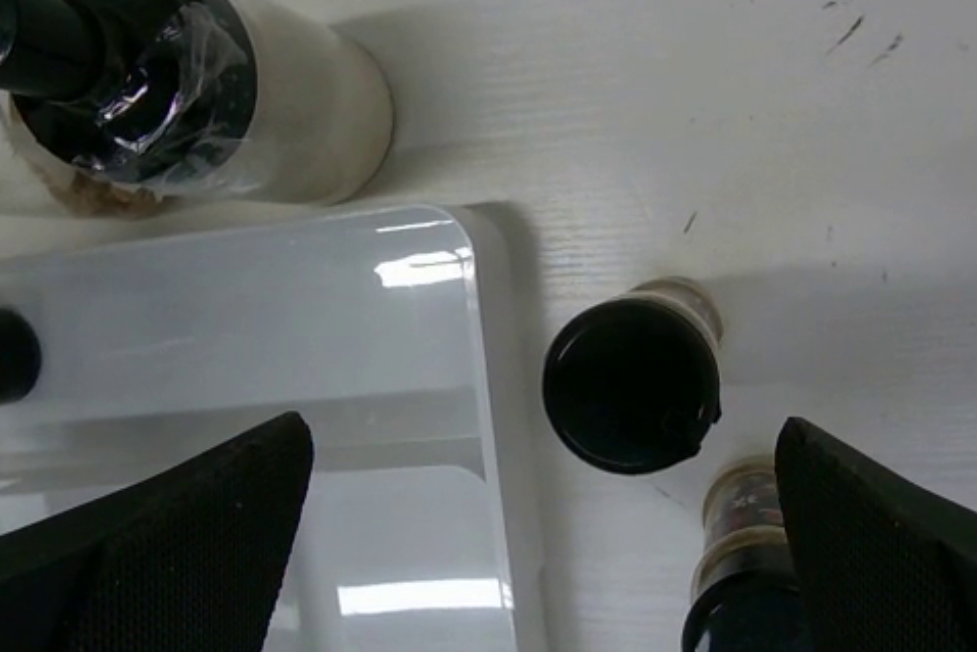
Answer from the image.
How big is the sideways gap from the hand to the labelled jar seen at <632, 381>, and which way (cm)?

Right: 1.9cm.

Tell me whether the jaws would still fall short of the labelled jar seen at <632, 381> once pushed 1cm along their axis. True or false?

True.

